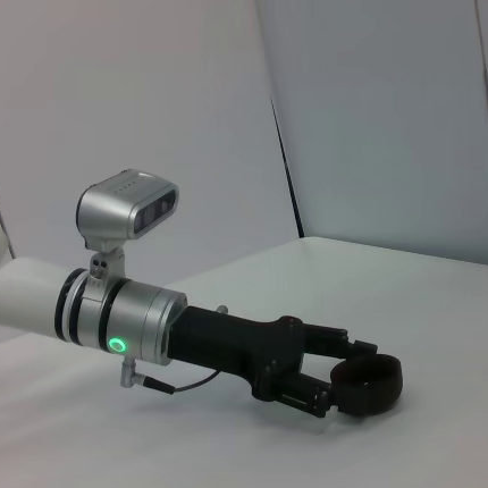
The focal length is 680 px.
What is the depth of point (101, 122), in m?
0.85
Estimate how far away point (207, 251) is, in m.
0.96
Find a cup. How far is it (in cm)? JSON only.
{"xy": [368, 385], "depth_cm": 47.1}
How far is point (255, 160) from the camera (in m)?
0.97
